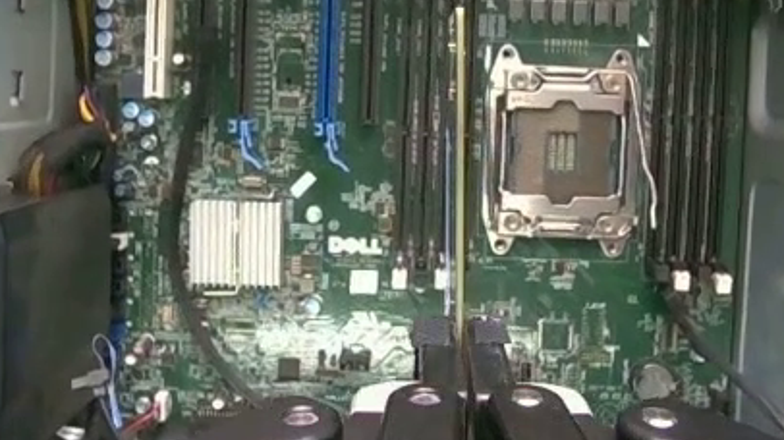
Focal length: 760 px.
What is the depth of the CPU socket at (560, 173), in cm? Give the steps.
Actual size ~ 8.3 cm
Opposite edges: (558, 238), (564, 68)
Apparent size = sqrt((564 - 558)**2 + (238 - 68)**2) = 170 px
Distance = focal length * actual size / apparent size = 760 * 8.3 / 170 = 37.1 cm
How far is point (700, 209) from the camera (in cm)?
37.5
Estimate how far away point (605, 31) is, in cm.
37.4
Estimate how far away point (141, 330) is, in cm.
37.8
